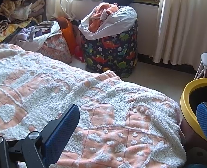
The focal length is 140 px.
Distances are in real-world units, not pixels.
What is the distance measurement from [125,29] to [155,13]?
1.373 ft

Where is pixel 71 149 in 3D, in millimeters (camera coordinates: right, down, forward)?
(-61, 116, 234)

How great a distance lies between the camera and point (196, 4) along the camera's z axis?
2.999ft

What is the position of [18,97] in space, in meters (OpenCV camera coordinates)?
(-0.216, 0.039, 0.318)

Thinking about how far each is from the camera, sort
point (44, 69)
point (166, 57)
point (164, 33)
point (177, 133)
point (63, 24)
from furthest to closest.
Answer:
point (63, 24) → point (166, 57) → point (164, 33) → point (44, 69) → point (177, 133)

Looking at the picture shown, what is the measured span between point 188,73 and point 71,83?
1.349 meters

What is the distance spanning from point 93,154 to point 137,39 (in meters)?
1.360

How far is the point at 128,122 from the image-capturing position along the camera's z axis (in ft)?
0.916

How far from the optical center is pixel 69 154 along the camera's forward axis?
0.732 feet

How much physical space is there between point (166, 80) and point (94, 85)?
107.0 centimetres

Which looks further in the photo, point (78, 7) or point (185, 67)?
point (78, 7)

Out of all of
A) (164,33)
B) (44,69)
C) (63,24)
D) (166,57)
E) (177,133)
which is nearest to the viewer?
(177,133)

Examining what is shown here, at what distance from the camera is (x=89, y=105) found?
0.320 meters

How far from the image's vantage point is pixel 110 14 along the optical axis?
3.381 ft

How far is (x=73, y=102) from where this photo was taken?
0.331 meters

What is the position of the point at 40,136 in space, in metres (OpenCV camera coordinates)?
(-0.039, 0.031, 0.077)

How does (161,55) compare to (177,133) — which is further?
(161,55)

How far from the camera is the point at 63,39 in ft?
4.655

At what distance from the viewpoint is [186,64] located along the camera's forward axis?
4.175 ft

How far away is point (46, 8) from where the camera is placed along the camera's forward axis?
152.0cm

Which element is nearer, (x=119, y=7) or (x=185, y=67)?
(x=119, y=7)

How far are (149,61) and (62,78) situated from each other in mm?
1258

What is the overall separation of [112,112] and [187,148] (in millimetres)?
219
